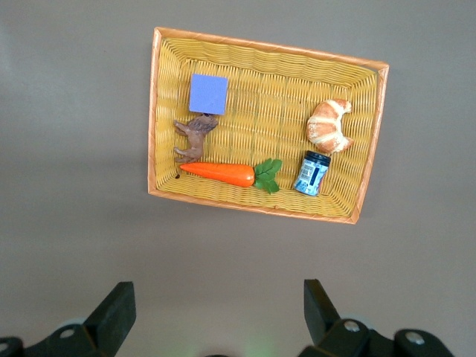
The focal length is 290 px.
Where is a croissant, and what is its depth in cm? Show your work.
Location: (324, 130)
Endpoints: (327, 100), (331, 153)
Size in pixels = sqrt((331 - 327)^2 + (153 - 100)^2) = 53 px
Actual size ≈ 9.4 cm
Depth = focal length * actual size / size in pixels = 290 * 9.4 / 53 = 51.4 cm
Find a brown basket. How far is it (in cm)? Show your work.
Location: (278, 83)
Endpoints: (150, 111), (375, 144)
Size in pixels = sqrt((375 - 150)^2 + (144 - 111)^2) = 227 px
Actual size ≈ 39.1 cm
Depth = focal length * actual size / size in pixels = 290 * 39.1 / 227 = 50.0 cm
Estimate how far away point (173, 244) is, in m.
0.61
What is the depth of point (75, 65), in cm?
53.2
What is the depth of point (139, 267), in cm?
62.0
